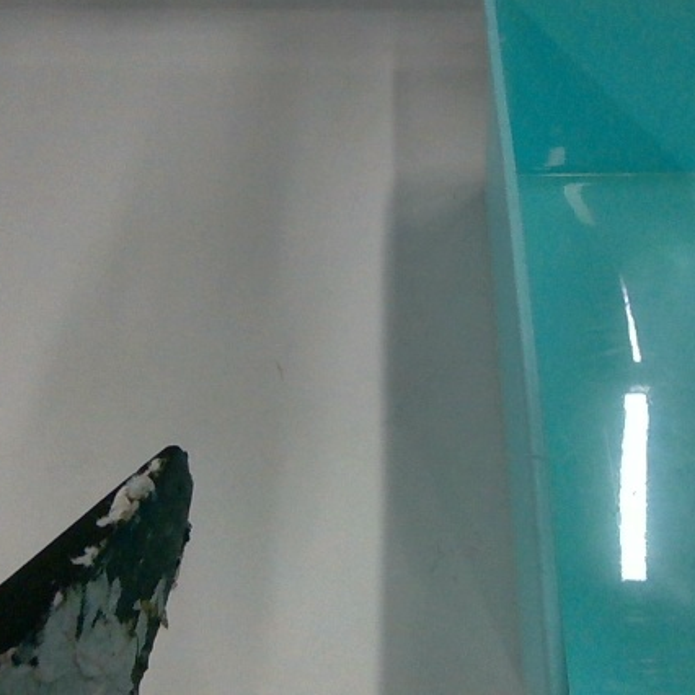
**Question:** Please report the distance between the fingertips and the bin at [633, 452]. Roughly is fine.
**Answer:** 17 cm

